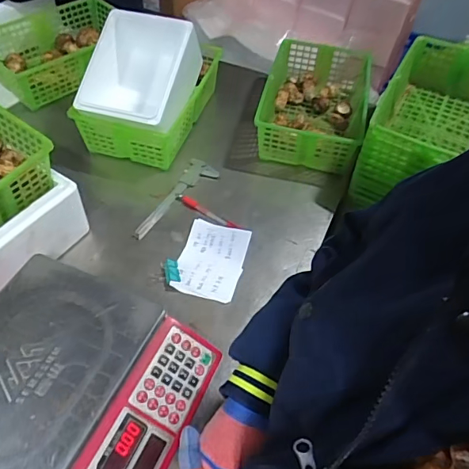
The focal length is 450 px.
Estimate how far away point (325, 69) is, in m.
0.961
